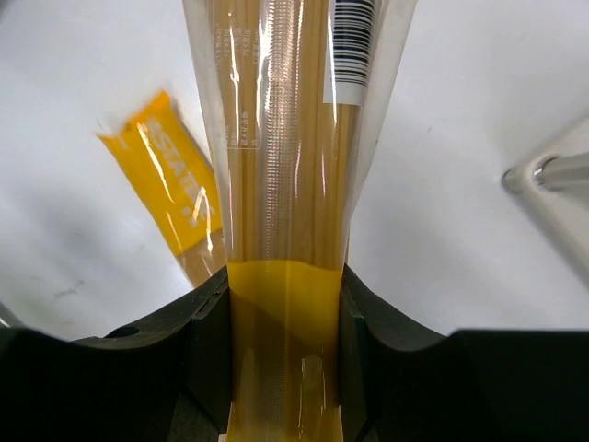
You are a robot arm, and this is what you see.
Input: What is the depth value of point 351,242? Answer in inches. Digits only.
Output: 15.3
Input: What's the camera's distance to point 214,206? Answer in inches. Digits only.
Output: 14.9
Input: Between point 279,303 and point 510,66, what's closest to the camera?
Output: point 279,303
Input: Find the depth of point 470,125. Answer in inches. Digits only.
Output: 14.7
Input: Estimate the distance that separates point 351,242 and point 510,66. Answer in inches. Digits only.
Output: 9.6
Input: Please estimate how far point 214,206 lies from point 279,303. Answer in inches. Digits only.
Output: 11.4
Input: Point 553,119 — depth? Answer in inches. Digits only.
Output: 14.3
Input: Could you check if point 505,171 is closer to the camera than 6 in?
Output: No
